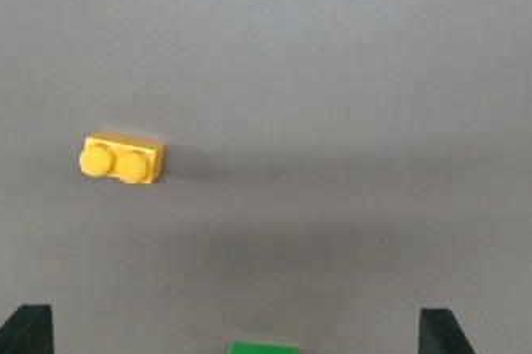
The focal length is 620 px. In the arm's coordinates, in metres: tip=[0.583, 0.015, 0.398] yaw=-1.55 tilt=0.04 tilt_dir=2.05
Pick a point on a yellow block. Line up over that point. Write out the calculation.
Yellow block: at (133, 160)
Going straight down, the gripper lands at: (284, 109)
Error right in the image: about -0.127 m
Error up in the image: about -0.034 m
Image right, in the arm's axes = (cos(yaw), sin(yaw)) = (cos(-1.55), sin(-1.55)) = (0.021, -1.000)
Image up, in the arm's axes = (-sin(yaw), cos(yaw)) = (1.000, 0.021)
Move = error right * image right + error up * image up = -0.127 * (0.021, -1.000) + (-0.034) * (1.000, 0.021) = (-0.037, 0.126) m
Goal = tip + move = (0.583, 0.015) + (-0.037, 0.126) = (0.546, 0.141) m
Distance to move = sqrt((-0.037)^2 + 0.126^2) = 0.131 m
Lined up before the move (within 0.02 m)? 0.131 >= 0.02, so no
